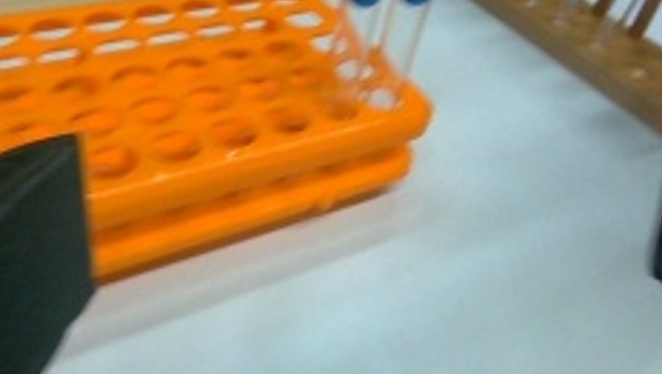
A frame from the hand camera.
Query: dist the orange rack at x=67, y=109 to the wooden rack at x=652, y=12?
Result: Somewhere around 36.2 cm.
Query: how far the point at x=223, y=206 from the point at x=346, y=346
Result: They're about 6.8 cm apart.
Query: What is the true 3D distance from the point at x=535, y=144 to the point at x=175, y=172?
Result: It's about 20.5 cm.
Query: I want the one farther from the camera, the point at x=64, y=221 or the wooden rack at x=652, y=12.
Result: The farther one is the wooden rack at x=652, y=12.
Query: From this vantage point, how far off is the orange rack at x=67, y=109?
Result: Depth: 22.3 cm.
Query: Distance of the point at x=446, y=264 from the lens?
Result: Roughly 26.3 cm.
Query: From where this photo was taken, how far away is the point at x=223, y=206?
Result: Maybe 23.5 cm.
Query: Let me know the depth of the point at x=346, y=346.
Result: I'd say 22.8 cm.
